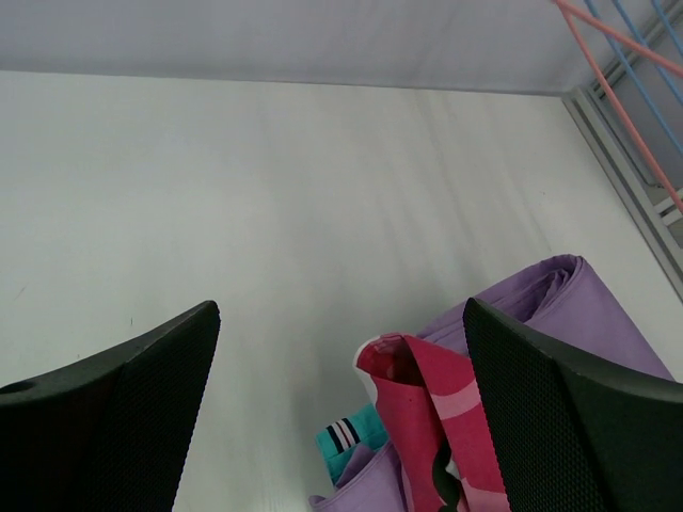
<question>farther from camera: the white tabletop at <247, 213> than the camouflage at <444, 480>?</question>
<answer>Yes</answer>
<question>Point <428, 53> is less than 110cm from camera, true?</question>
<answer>Yes</answer>
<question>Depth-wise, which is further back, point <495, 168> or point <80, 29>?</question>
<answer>Point <495, 168></answer>
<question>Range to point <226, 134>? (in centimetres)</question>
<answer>59.5cm</answer>
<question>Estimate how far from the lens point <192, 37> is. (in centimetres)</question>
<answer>59.2cm</answer>
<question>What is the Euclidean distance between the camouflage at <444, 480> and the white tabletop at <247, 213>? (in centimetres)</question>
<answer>39.5cm</answer>
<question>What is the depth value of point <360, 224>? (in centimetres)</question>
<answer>57.0cm</answer>
